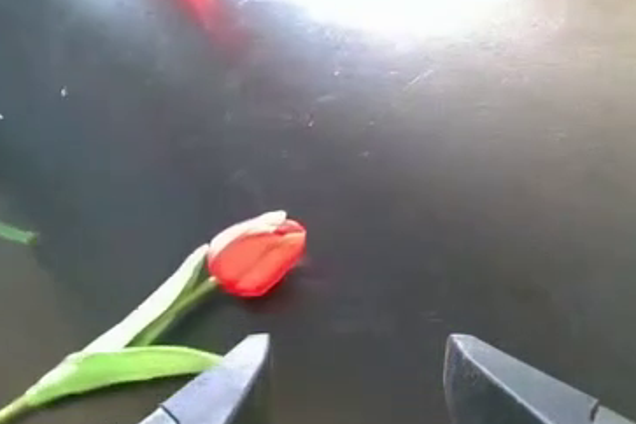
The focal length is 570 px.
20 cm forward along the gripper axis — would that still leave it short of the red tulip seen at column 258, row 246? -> No
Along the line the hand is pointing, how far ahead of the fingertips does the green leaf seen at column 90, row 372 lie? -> 13.4 cm
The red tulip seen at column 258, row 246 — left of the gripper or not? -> Yes
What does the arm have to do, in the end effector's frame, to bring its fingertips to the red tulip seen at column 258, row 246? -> 3.8 cm left; 3.0 cm down; 15.2 cm forward
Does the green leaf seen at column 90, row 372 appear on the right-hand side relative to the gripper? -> No
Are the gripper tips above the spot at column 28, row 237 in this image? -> No
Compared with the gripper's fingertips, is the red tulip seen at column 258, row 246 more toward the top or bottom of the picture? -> Top
